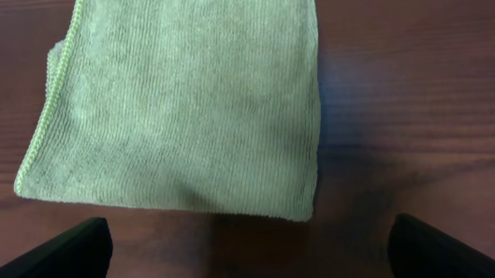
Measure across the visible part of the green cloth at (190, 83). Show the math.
Actual size ≈ 15.1 cm
Edge pixels: (48, 72), (318, 94)
Size in the image = √((318 − 48)² + (94 − 72)²) = 271 px
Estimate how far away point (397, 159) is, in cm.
17.7
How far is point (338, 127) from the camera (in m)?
0.193
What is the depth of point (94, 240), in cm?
8.9
